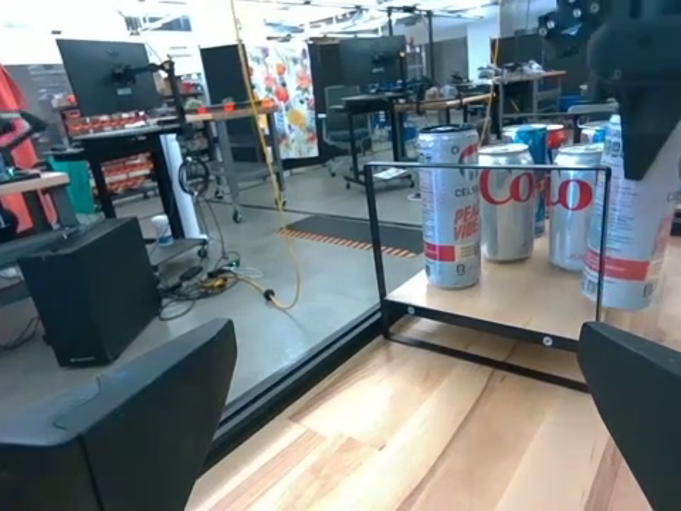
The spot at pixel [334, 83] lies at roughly 442.1 cm from the camera.
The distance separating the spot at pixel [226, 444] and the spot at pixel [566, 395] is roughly 26.2 cm.
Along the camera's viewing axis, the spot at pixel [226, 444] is 34.8 cm out.
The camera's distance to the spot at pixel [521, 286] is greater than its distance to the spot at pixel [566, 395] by 9.8 cm.
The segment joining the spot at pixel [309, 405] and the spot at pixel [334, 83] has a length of 441.6 cm.
